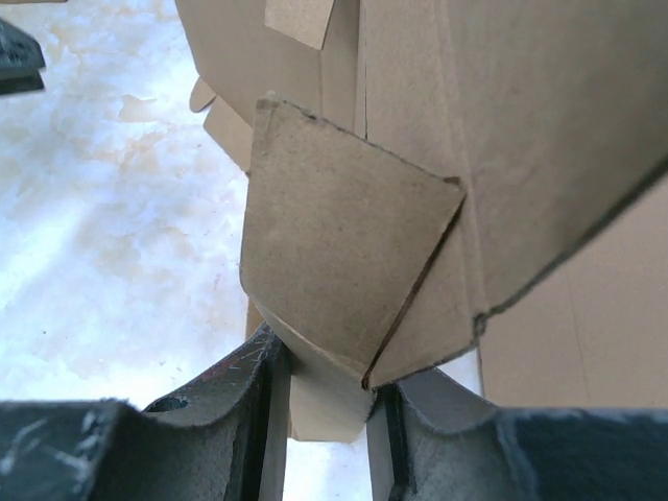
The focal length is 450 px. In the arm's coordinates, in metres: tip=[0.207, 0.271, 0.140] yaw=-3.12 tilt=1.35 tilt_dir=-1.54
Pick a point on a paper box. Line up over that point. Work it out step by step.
Paper box: pixel (347, 239)
Going straight down, the gripper lands at: (329, 315)
Offset right in the picture ≈ 0.009 m
Offset up in the picture ≈ -0.015 m, ignoring height (the point only appears above the landing spot because of the viewpoint)
Picture right, in the arm's axes = (cos(yaw), sin(yaw)) = (cos(-3.12), sin(-3.12)) = (-1.000, -0.022)
Picture up, in the arm's axes = (-sin(yaw), cos(yaw)) = (0.022, -1.000)
Move = offset right · picture right + offset up · picture up = 0.009 · (-1.000, -0.022) + (-0.015) · (0.022, -1.000) = (-0.009, 0.015) m
New position = tip + move = (0.207, 0.271) + (-0.009, 0.015) = (0.198, 0.286) m
Distance to move = √((-0.009)² + 0.015²) = 0.017 m
Already lined up (within 0.02 m)? 0.017 < 0.02, so yes
